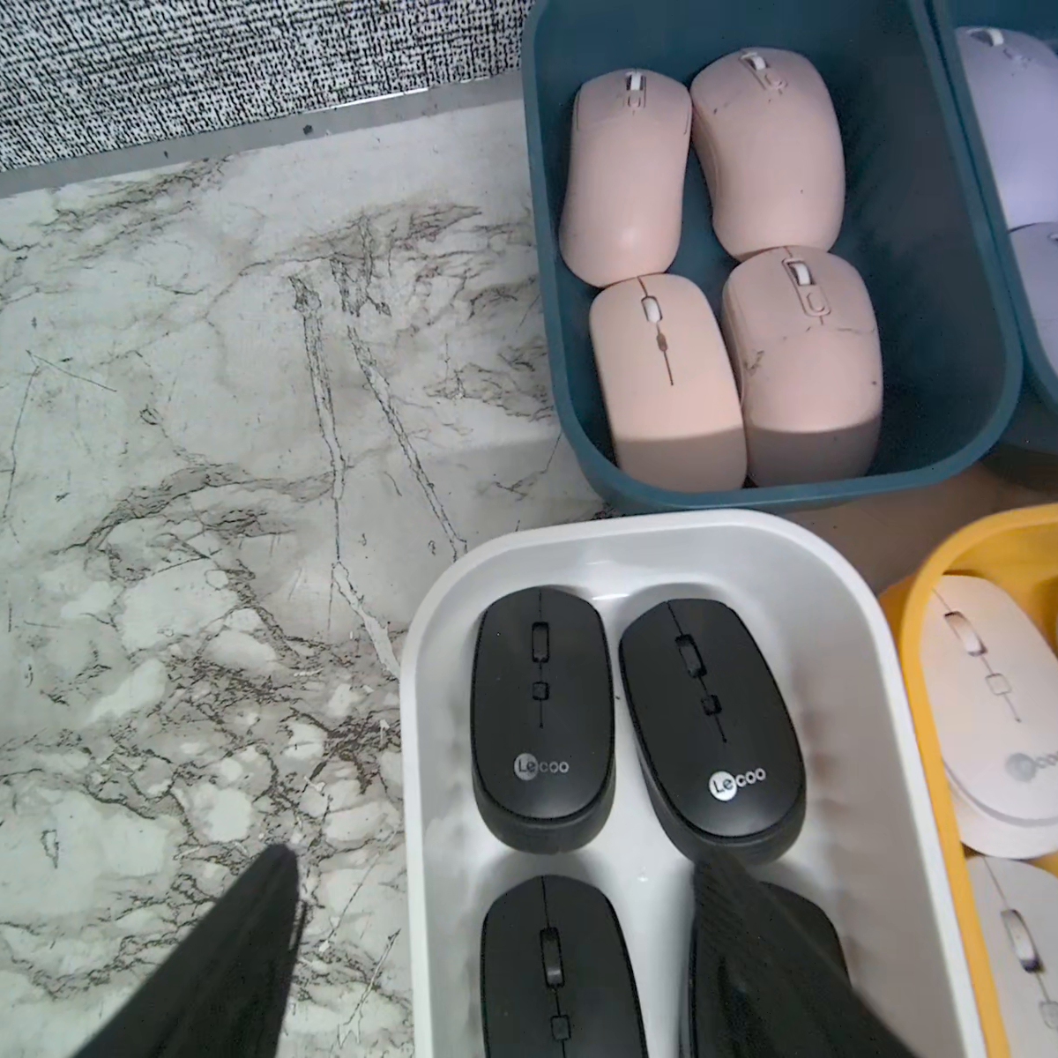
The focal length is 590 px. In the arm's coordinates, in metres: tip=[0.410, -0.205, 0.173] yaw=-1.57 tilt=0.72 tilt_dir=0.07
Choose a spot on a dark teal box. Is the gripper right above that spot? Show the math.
Dark teal box: pixel (916, 185)
Going straight down, the gripper lands at: (504, 777)
Offset right in the picture ~ 0.168 m
Offset up in the picture ~ 0.211 m
Picture right, in the arm's axes = (cos(yaw), sin(yaw)) = (cos(-1.57), sin(-1.57)) = (0.001, -1.000)
Picture up, in the arm's axes = (-sin(yaw), cos(yaw)) = (1.000, 0.001)
Move = offset right * picture right + offset up * picture up = 0.168 * (0.001, -1.000) + 0.211 * (1.000, 0.001) = (0.211, -0.168) m
New position = tip + move = (0.410, -0.205) + (0.211, -0.168) = (0.621, -0.373) m
Distance to move = sqrt(0.211**2 + (-0.168)**2) = 0.270 m
Lined up (within 0.02 m)? 0.270 >= 0.02, so no
